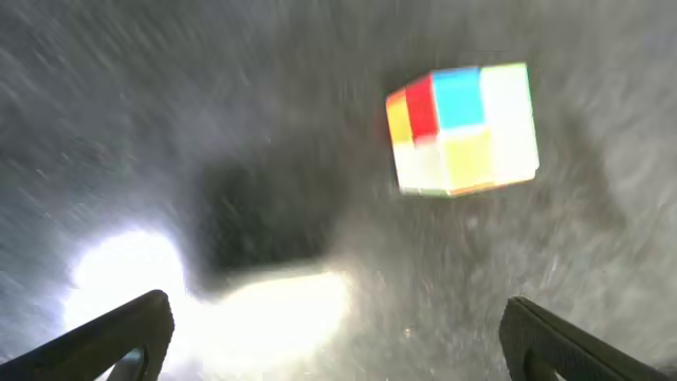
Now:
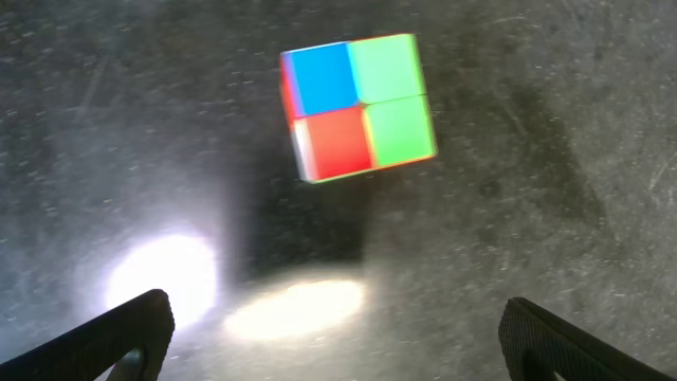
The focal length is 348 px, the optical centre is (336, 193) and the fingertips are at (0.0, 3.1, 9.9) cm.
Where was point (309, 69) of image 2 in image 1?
[449, 91]
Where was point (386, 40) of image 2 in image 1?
[508, 69]
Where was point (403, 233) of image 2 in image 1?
[476, 238]
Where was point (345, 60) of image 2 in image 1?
[477, 85]
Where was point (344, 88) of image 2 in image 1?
[474, 110]
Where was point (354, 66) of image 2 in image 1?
[483, 91]
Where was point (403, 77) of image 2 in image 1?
[518, 104]
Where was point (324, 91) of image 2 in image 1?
[459, 111]
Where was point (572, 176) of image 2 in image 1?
[604, 192]
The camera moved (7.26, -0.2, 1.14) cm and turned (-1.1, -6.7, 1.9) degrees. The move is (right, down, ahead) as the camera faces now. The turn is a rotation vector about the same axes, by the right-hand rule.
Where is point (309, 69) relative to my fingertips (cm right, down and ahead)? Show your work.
In image 1: (449, 91)
Lens distortion: small
Without the rotation = (449, 91) rotated by (1.1, 6.7, -1.9) degrees = (493, 74)
Shift in x = 493 − 309 = 184 px
Pixels from centre = 493 − 336 = 157 px
Depth = (focal length × move right − pixels from centre × move ahead) / shift = (348 × 7.26 − 157 × 1.14) / 184 = (2526.48 − 178.98) / 184 = 2347.5 / 184 = 12.8 cm
Right of the camera = (x − centre x) × depth / focal length = (309 − 336) × 12.8 / 348 = -1.0 cm
Down from the camera = (y − centre y) × depth / focal length = (69 − 193) × 12.8 / 348 = -4.6 cm
Offset = (right, down, depth) − fingertips = (-1.0, -4.6, 12.8) − (0.0, 3.1, 9.9) = (-1.0, -7.7, 2.9) cm
Is that point where the fingertips would close? no
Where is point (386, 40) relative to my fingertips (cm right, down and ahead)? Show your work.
In image 1: (508, 69)
Lens distortion: small
Without the rotation = (508, 69) rotated by (1.1, 6.7, -1.9) degrees = (559, 46)
Shift in x = 559 − 386 = 173 px
Pixels from centre = 559 − 336 = 223 px
Depth = (focal length × move right − pixels from centre × move ahead) / shift = (348 × 7.26 − 223 × 1.14) / 173 = (2526.48 − 254.22) / 173 = 2272.26 / 173 = 13.1 cm
Right of the camera = (x − centre x) × depth / focal length = (386 − 336) × 13.1 / 348 = 1.9 cm
Down from the camera = (y − centre y) × depth / focal length = (40 − 193) × 13.1 / 348 = -5.8 cm
Offset = (right, down, depth) − fingertips = (1.9, -5.8, 13.1) − (0.0, 3.1, 9.9) = (1.9, -8.9, 3.2) cm
Is that point where the fingertips would close? no
